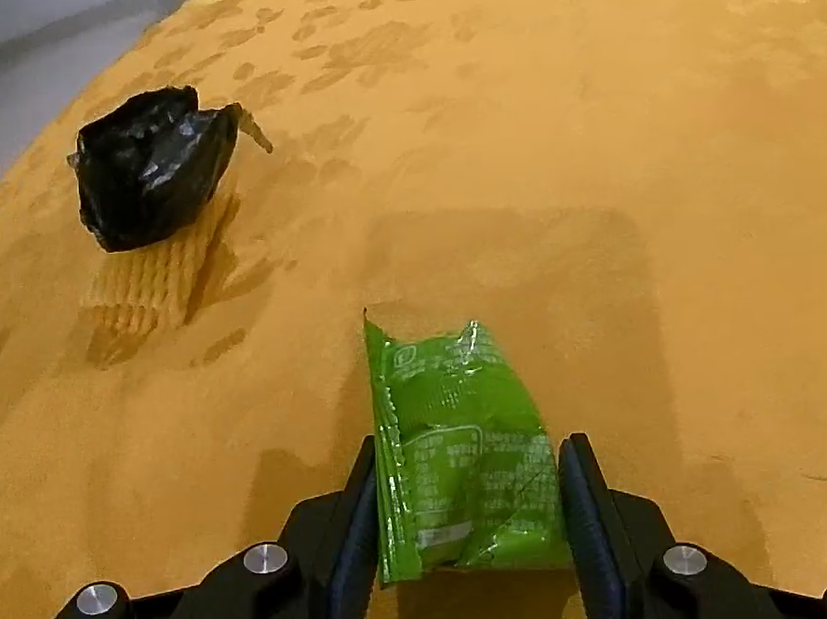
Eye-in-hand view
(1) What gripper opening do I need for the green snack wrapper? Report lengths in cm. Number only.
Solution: 3.3
